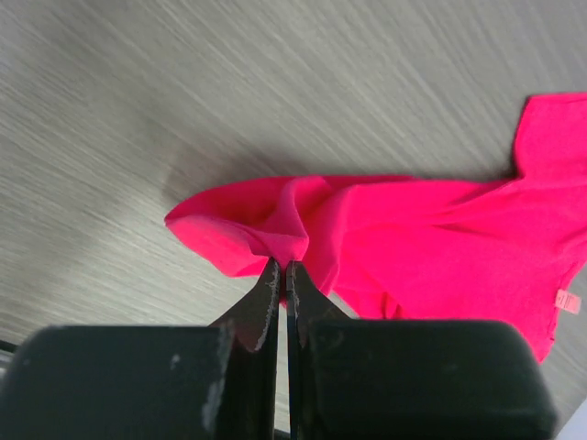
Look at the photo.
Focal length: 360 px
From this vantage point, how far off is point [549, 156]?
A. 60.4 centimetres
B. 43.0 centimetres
B. 43.0 centimetres
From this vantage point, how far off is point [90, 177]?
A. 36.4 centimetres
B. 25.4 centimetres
B. 25.4 centimetres
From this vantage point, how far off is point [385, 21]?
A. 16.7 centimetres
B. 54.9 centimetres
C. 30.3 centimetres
C. 30.3 centimetres
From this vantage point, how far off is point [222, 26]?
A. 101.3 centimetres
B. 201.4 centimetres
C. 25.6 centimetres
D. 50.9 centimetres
C. 25.6 centimetres
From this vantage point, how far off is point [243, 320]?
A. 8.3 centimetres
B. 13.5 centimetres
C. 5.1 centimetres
A. 8.3 centimetres
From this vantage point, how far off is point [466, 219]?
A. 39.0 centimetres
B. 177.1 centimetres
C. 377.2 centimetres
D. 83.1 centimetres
A. 39.0 centimetres
